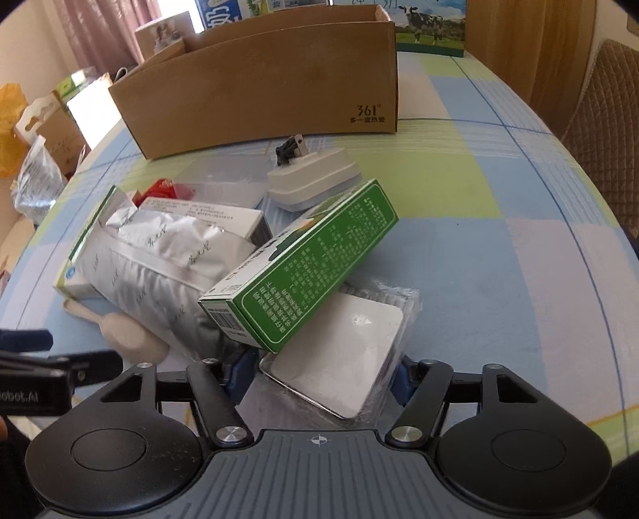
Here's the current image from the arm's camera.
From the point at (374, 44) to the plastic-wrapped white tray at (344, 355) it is 26.3 centimetres.
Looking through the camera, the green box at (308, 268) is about 12.1 centimetres away.
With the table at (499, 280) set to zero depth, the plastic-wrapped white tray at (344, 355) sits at -6.6 centimetres.
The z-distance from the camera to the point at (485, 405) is 6.0 centimetres.
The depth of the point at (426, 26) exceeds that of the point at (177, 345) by 25.1 centimetres.
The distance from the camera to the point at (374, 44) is 21.2 centimetres.
